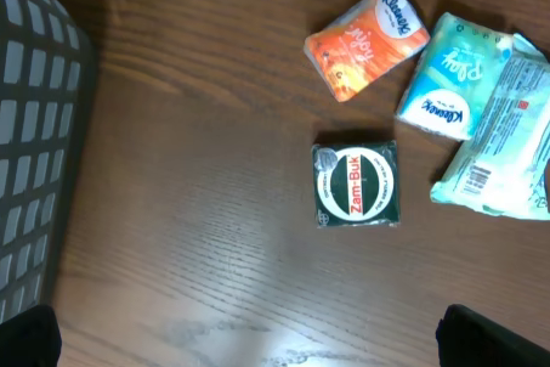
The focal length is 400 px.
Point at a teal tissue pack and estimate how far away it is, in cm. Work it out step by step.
Position in the image: (451, 73)
Opposite edges: (431, 132), (478, 25)
Size in the image = √((478 − 431)² + (132 − 25)²) = 117 px
Real size ≈ 7.5 cm
Depth = focal length × real size / size in the image = 400 × 7.5 / 117 = 25.6 cm
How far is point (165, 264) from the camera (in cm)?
35.8
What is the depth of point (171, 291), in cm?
36.1
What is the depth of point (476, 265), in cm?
31.2
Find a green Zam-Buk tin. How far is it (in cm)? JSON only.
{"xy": [356, 185], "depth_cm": 29.5}
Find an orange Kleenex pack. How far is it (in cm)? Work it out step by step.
Position in the image: (363, 40)
Opposite edges: (321, 76), (412, 7)
Size in the image = √((412 − 321)² + (76 − 7)²) = 114 px
Real size ≈ 7.5 cm
Depth = focal length × real size / size in the image = 400 × 7.5 / 114 = 26.3 cm
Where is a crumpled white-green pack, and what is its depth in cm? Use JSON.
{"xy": [520, 140], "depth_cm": 25.9}
